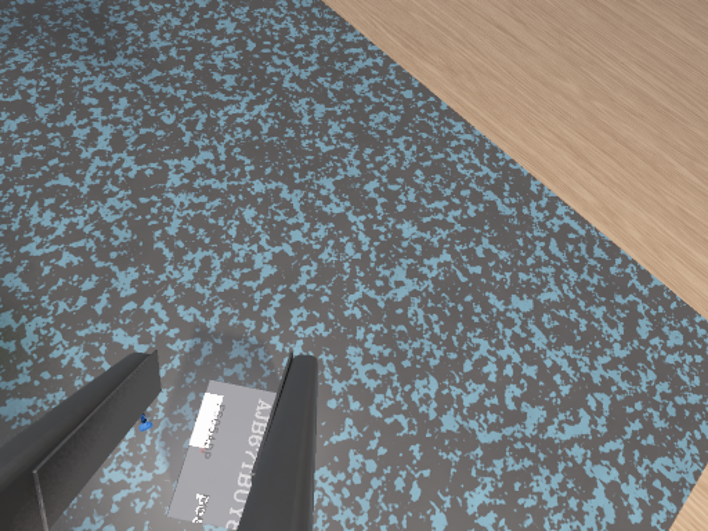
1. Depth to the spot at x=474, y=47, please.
around 170.0 centimeters
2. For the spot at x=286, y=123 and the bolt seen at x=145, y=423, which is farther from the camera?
the spot at x=286, y=123
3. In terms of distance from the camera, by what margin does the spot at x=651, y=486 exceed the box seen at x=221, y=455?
around 7.3 centimeters
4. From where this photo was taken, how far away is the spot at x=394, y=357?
around 41.2 centimeters
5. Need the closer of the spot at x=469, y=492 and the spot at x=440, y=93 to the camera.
the spot at x=469, y=492
